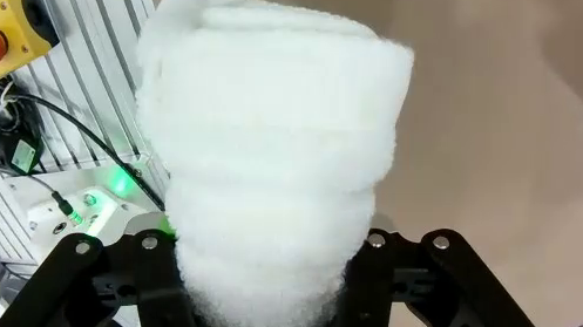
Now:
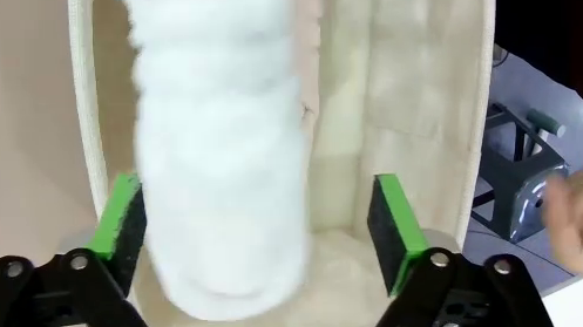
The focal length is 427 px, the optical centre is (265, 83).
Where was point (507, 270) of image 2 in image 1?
on the gripper
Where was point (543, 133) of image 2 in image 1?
out of view
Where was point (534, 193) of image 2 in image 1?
out of view
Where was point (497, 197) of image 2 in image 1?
out of view
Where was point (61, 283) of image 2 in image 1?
on the gripper
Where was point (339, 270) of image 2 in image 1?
out of view
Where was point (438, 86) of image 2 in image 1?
out of view
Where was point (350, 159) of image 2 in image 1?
out of view
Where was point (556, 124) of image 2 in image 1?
out of view
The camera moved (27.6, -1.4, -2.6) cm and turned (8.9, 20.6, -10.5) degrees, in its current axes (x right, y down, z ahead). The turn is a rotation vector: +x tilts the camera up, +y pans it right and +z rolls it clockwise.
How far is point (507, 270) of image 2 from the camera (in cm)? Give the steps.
Same point in image 1: it moves with the camera, so can't triangulate
Estimated depth ≈ 8.5 cm
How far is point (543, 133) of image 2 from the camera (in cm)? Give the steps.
Same point in image 1: out of view, so can't triangulate
Estimated depth ≈ 137.1 cm
